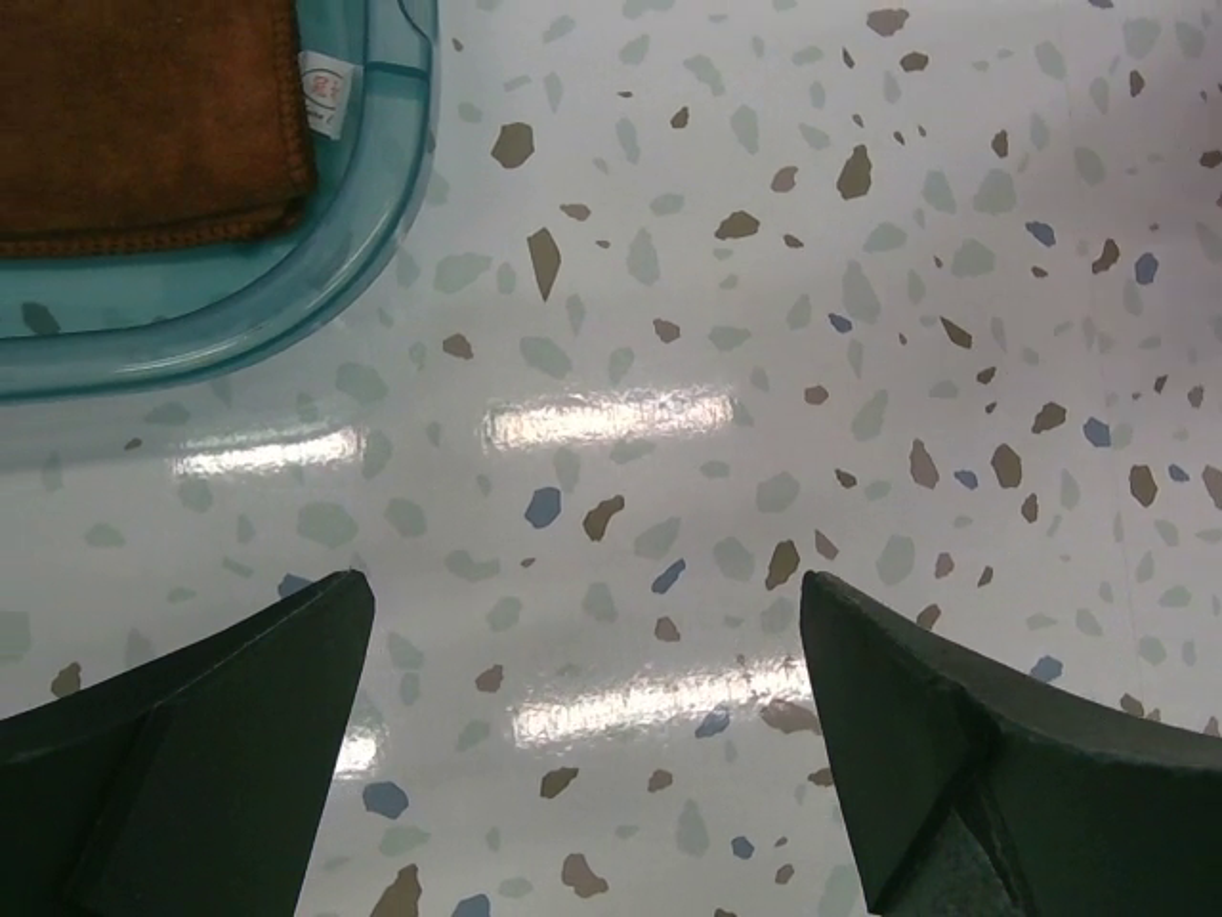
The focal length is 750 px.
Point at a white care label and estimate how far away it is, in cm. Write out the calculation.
Pixel: (329, 77)
Edge pixels: (312, 128), (329, 57)
Size in the image = sqrt((329 - 312)^2 + (128 - 57)^2) = 73 px
Actual size: about 2.5 cm
Depth = focal length * actual size / size in the image = 750 * 2.5 / 73 = 25.7 cm
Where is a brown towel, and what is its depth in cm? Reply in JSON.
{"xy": [155, 132], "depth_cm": 23.3}
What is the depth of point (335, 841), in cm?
25.0
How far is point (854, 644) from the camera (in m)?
0.12
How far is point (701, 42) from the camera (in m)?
0.29
